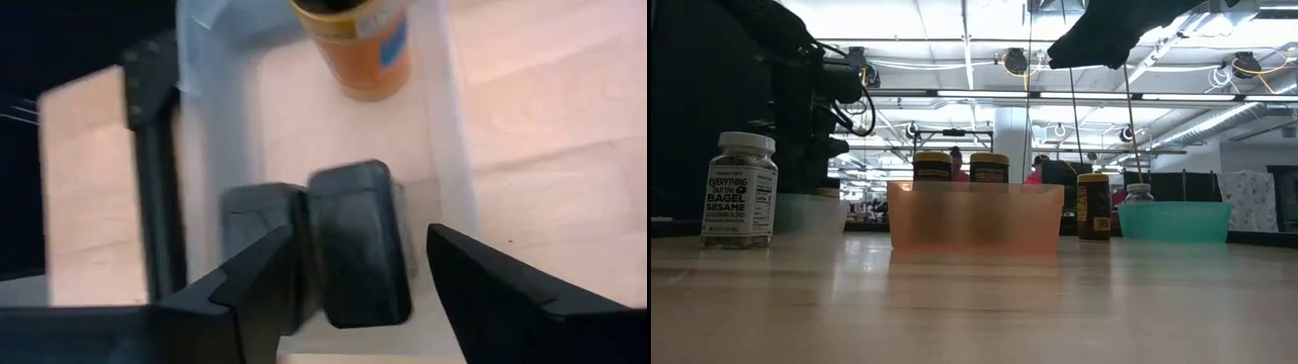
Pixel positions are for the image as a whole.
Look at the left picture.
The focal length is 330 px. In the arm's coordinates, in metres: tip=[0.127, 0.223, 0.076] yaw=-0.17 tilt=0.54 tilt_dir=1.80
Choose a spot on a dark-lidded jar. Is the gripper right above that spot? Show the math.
Dark-lidded jar: at (359, 240)
Spot straight below the gripper: (356, 242)
Offset right in the picture ≈ 0.002 m
Offset up in the picture ≈ 0.001 m
Picture right, in the arm's axes = (cos(yaw), sin(yaw)) = (cos(-0.17), sin(-0.17)) = (0.986, -0.169)
Picture up, in the arm's axes = (-sin(yaw), cos(yaw)) = (0.169, 0.986)
Move = offset right × picture right + offset up × picture up = 0.002 × (0.986, -0.169) + 0.001 × (0.169, 0.986) = (0.002, 0.001) m
Target = tip + move = (0.127, 0.223) + (0.002, 0.001) = (0.129, 0.224) m
Distance to move = √(0.002² + 0.001²) = 0.002 m
Lined up (within 0.02 m)? 0.002 < 0.02, so yes
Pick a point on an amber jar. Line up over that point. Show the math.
Amber jar: at (362, 45)
Spot straight below the gripper: (356, 242)
Offset right in the picture ≈ 0.002 m
Offset up in the picture ≈ 0.081 m
Picture right, in the arm's axes = (cos(yaw), sin(yaw)) = (cos(-0.17), sin(-0.17)) = (0.986, -0.169)
Picture up, in the arm's axes = (-sin(yaw), cos(yaw)) = (0.169, 0.986)
Move = offset right × picture right + offset up × picture up = 0.002 × (0.986, -0.169) + 0.081 × (0.169, 0.986) = (0.016, 0.080) m
Target = tip + move = (0.127, 0.223) + (0.016, 0.080) = (0.143, 0.303) m
Distance to move = √(0.016² + 0.080²) = 0.082 m
Lined up before the move (within 0.02 m)? 0.082 ≥ 0.02, so no
